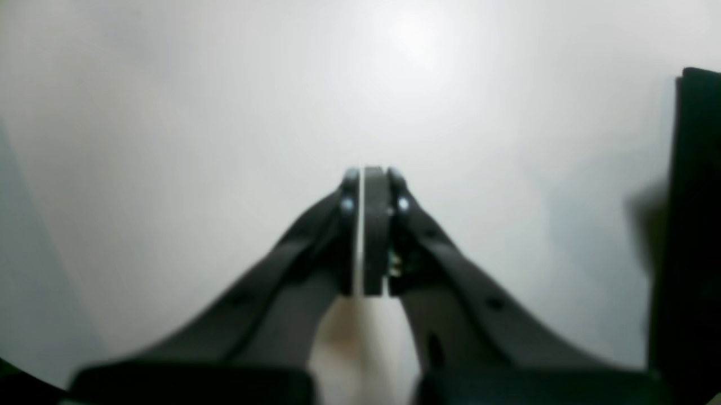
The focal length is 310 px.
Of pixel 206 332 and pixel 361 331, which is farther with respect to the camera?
pixel 361 331

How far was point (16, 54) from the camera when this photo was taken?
176 millimetres

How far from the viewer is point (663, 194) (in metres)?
0.158

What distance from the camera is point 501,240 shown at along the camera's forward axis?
0.163 metres

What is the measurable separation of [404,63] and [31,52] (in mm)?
220

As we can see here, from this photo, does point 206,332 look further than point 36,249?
No

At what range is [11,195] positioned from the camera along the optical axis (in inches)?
6.95

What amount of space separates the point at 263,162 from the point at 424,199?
0.091m

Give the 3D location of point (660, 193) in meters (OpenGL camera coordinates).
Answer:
(0.154, 0.007, -0.158)

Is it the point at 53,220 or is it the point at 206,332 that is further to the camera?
the point at 53,220

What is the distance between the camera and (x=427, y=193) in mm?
165

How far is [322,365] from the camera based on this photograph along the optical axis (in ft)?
0.545

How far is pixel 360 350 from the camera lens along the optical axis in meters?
0.165

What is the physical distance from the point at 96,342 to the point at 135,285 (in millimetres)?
42

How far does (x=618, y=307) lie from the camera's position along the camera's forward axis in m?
0.159

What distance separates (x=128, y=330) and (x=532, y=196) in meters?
0.238

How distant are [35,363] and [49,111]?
150 mm

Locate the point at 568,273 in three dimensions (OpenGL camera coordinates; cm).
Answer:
(10.6, -3.6, -16.1)

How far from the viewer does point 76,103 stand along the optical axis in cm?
17.5

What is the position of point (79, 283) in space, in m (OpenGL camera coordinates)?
(-0.167, -0.045, -0.175)
